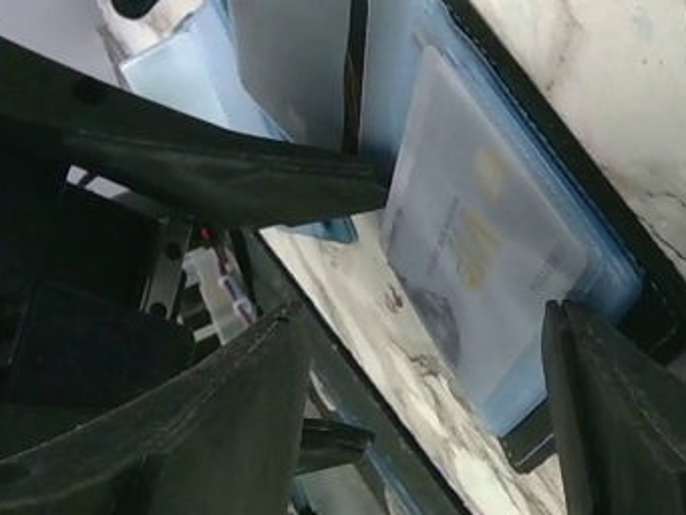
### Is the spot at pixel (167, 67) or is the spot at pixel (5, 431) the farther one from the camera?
the spot at pixel (167, 67)

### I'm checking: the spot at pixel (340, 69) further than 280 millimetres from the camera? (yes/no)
no

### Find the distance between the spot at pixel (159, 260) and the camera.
251 millimetres

